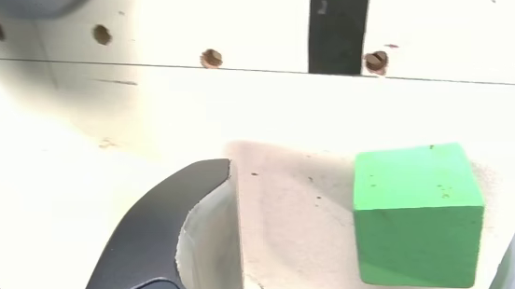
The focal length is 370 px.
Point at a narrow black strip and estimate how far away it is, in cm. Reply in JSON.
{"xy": [341, 20], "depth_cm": 12.9}
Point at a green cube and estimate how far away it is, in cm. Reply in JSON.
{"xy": [418, 212], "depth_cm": 12.2}
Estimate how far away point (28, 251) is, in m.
0.292
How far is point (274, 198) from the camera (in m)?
0.186
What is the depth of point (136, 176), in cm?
20.5
